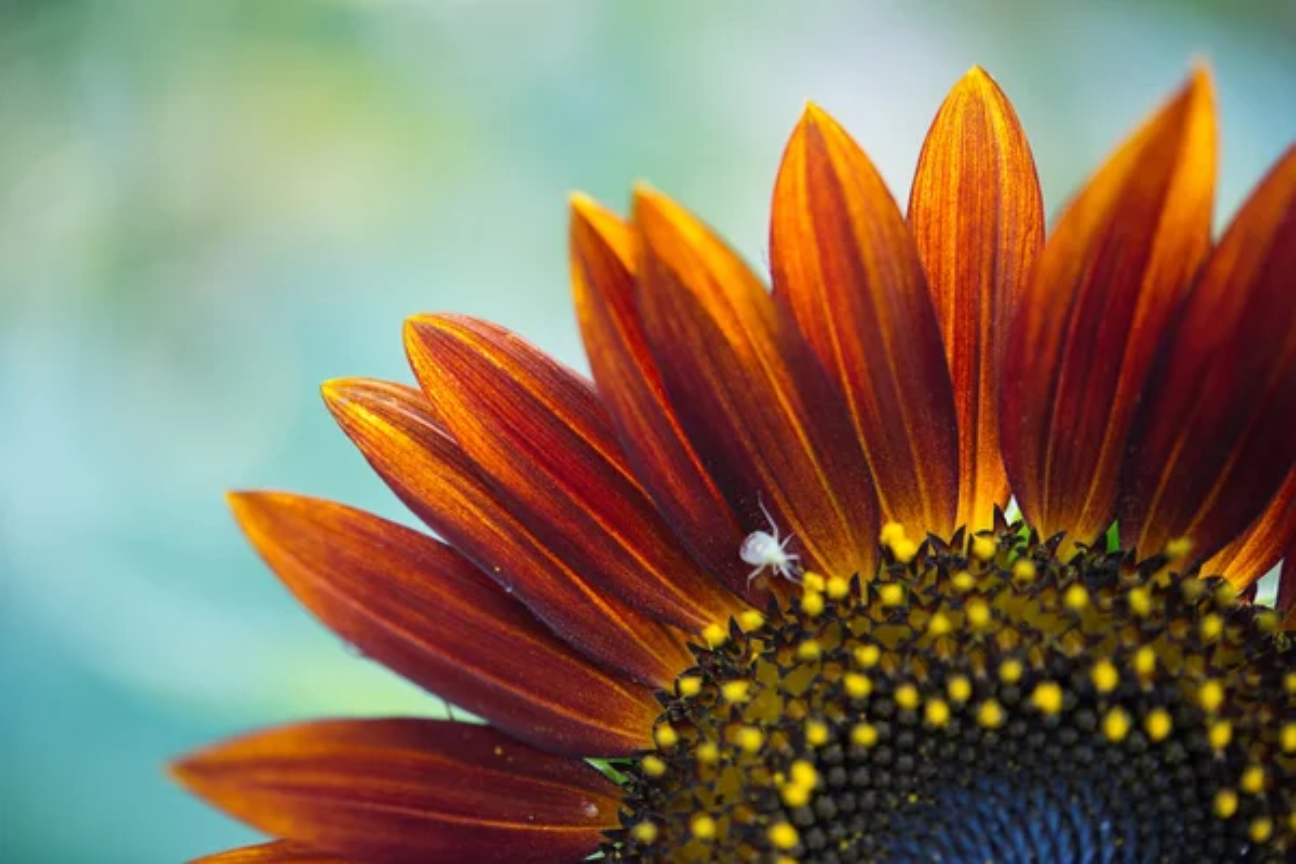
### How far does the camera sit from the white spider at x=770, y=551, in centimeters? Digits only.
25.9

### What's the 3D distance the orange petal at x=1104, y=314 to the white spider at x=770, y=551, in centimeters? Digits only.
4.1

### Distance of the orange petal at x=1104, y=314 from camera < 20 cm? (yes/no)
No

